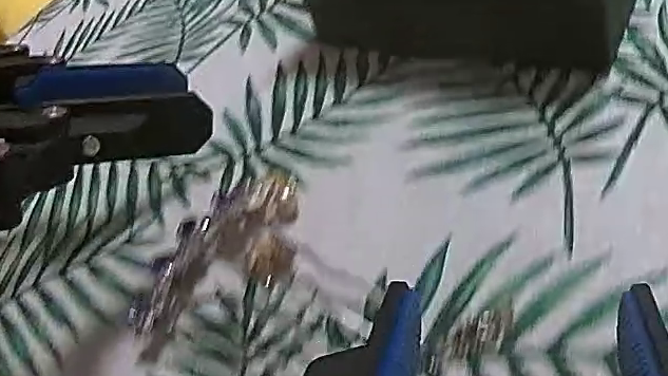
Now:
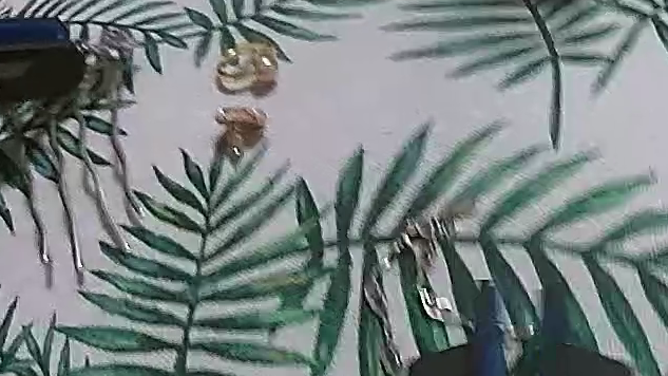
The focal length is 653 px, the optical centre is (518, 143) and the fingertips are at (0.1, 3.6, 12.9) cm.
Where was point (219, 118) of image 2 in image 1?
[247, 252]
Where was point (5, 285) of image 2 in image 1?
out of view
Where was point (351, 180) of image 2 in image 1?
[377, 305]
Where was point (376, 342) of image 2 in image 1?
out of view
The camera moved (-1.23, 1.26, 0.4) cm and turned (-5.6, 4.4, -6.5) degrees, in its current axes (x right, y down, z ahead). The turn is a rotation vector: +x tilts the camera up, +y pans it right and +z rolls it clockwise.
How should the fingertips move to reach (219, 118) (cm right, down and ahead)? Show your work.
In image 1: (247, 252)
Lens distortion: noticeable, but triangulation still works here
With the camera's turn undone = (247, 252) rotated by (5.6, -4.4, 6.5) degrees = (182, 155)
Shift in x = 182 - 219 = -37 px
Pixels from centre = 182 - 518 = -336 px
Depth = (focal length * move right - pixels from centre * move ahead) / shift = (653 * (-1.23) - (-336) * 0.4) / (-37) = (-803.19 - (-134.4)) / (-37) = -668.79 / (-37) = 18.1 cm
Right of the camera ≈ -9.0 cm
Down from the camera ≈ -0.7 cm
Offset = (right, down, depth) - fingertips = (-9.0, -0.7, 18.1) - (0.1, 3.6, 12.9) = (-9.1, -4.3, 5.2) cm
If I closed now, would that point be between the fingertips? no
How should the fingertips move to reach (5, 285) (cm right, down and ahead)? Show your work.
In image 1: out of view, so can't triangulate
Estimated depth ≈ 14.3 cm
Right of the camera ≈ -15.0 cm
Down from the camera ≈ 4.1 cm
Offset = (right, down, depth) - fingertips = (-15.0, 4.1, 14.3) - (0.1, 3.6, 12.9) = (-15.1, 0.5, 1.4) cm
If I closed now, would that point be between the fingertips? no
